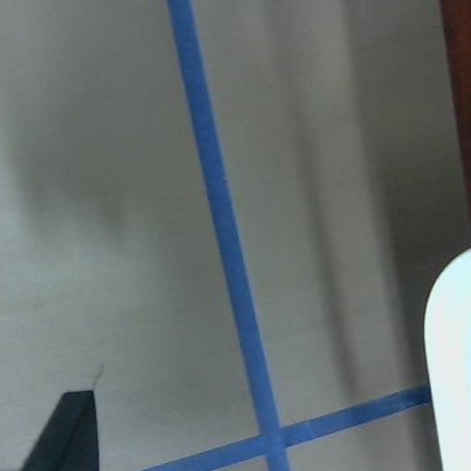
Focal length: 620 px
Relative to my fingertips, how far to the side is the handle near <468, 364>? Report lengths in m.
0.040 to the right
Relative to the claw's center line in the wrist camera, how far up or down is the handle near <468, 364>? Report lengths in m.
0.019 up
